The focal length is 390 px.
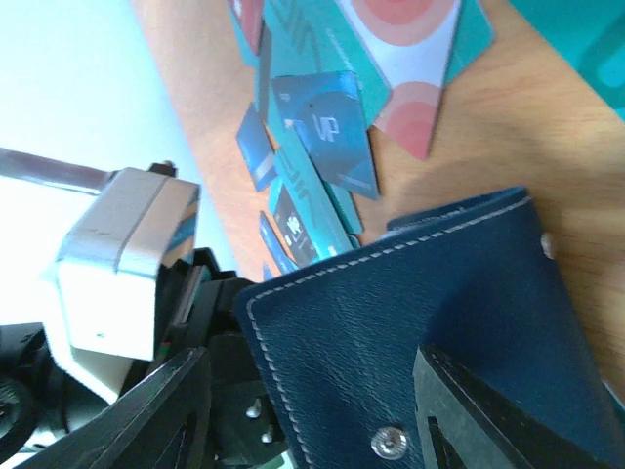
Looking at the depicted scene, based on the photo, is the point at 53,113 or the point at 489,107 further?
the point at 53,113

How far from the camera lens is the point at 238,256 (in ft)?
2.13

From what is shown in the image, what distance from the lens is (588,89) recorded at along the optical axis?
0.08 m

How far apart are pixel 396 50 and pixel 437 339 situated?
0.282 feet

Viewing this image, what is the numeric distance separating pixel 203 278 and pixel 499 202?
13.2cm

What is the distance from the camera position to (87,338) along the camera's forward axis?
0.10 meters

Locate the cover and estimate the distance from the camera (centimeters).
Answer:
(391, 332), 9.0 centimeters

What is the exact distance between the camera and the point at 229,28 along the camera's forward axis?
0.24 m

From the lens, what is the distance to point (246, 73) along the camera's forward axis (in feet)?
0.82

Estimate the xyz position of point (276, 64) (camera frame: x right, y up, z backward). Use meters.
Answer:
(-0.017, 0.087, -0.201)

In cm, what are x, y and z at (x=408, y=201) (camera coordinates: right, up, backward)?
(3.8, 1.2, -14.8)

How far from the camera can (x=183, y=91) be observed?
0.48 metres

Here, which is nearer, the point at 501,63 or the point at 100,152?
the point at 501,63

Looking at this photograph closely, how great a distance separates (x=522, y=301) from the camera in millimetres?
90

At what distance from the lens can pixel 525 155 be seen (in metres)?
0.10

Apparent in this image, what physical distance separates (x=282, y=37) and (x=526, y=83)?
12.7 centimetres

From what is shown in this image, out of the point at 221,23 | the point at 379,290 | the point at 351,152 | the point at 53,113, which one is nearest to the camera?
the point at 379,290

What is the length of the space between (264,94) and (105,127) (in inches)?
21.96
